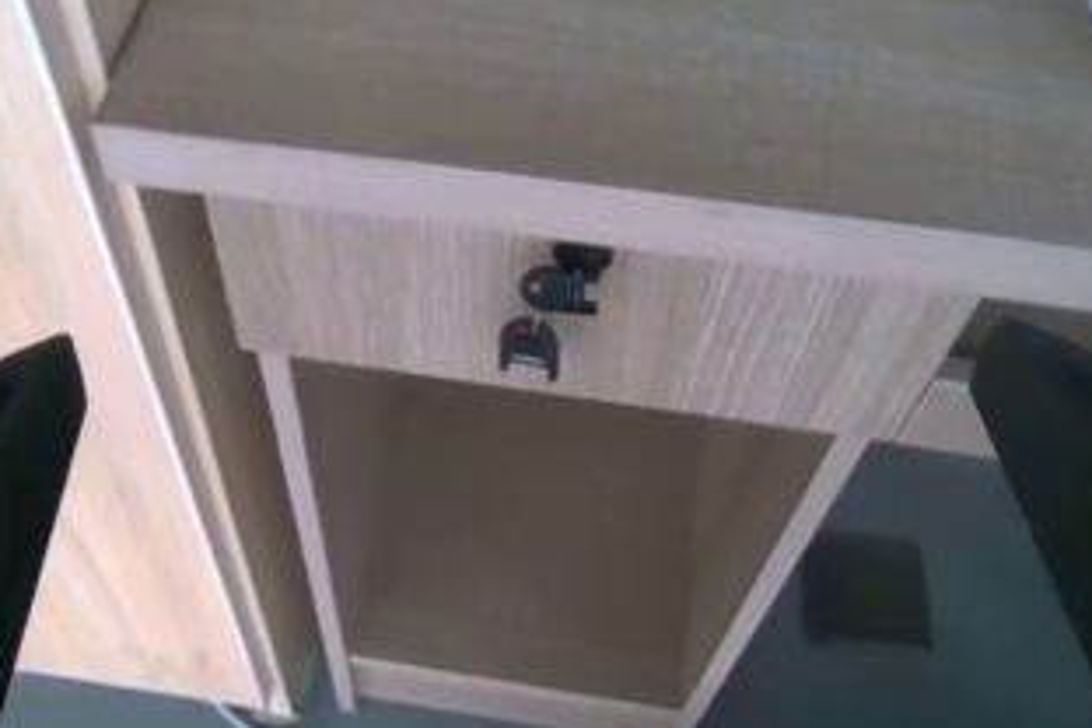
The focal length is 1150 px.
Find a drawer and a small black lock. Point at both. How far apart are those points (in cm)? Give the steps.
Drawer: pixel (715, 341), depth ≈ 42.5 cm
Small black lock: pixel (530, 341), depth ≈ 41.4 cm
Offset in the image plane ≈ 7.0 cm
Depth offset = 42.5 - 41.4 = 1.1 cm
Total distance = √(offset in the image plane² + depth offset²) = √(7.0² + 1.1²) = 7.1 cm
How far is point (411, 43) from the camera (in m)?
0.389
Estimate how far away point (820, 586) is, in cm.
97.9
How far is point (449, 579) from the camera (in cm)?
86.0
